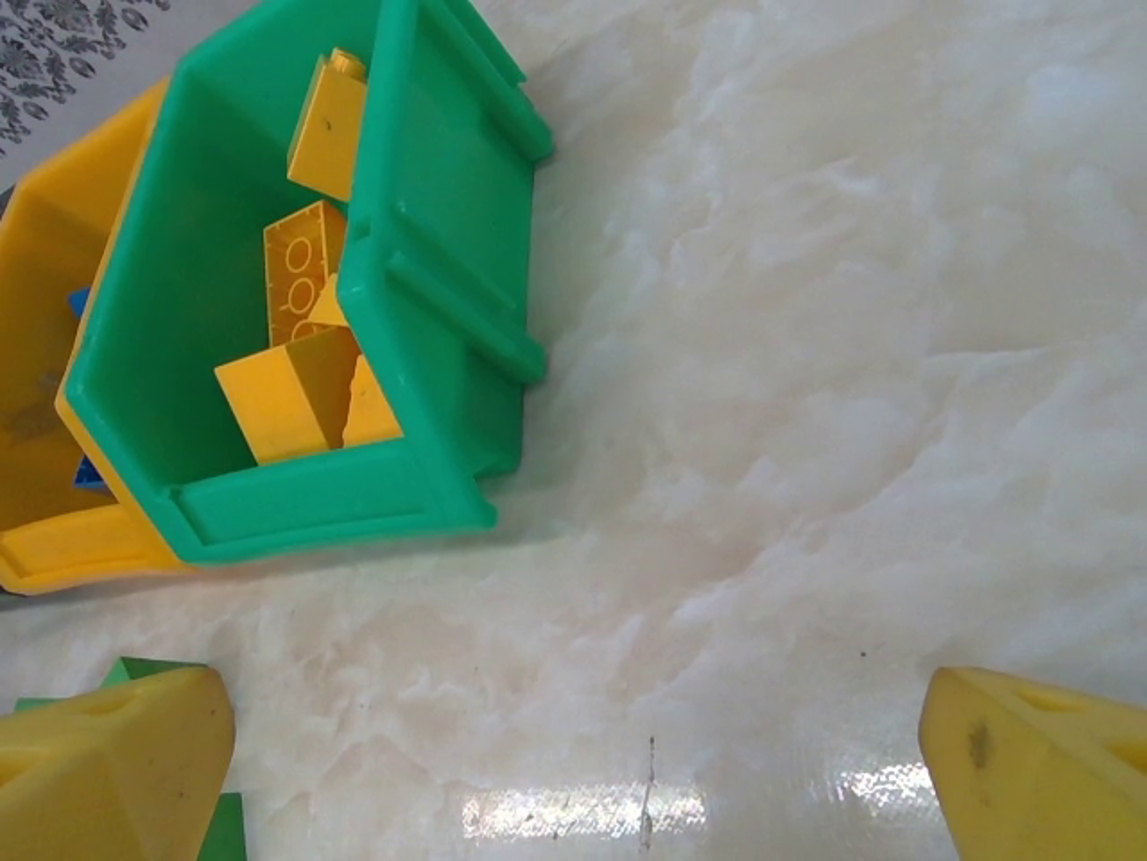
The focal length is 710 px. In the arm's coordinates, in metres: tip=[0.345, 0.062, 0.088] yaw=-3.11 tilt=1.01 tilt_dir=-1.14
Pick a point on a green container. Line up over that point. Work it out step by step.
Green container: pixel (436, 259)
Spot straight below the gripper: (763, 728)
Offset right in the image ≈ -0.049 m
Offset up in the image ≈ 0.106 m
Image right, in the arm's axes = (cos(yaw), sin(yaw)) = (cos(-3.11), sin(-3.11)) = (-1.000, -0.032)
Image up, in the arm's axes = (-sin(yaw), cos(yaw)) = (0.032, -1.000)
Move = offset right * image right + offset up * image up = -0.049 * (-1.000, -0.032) + 0.106 * (0.032, -1.000) = (0.052, -0.104) m
New position = tip + move = (0.345, 0.062) + (0.052, -0.104) = (0.397, -0.042) m
Length of the move = sqrt(0.052^2 + (-0.104)^2) = 0.116 m
Lined up to begin with (within 0.02 m)? 0.116 >= 0.02, so no
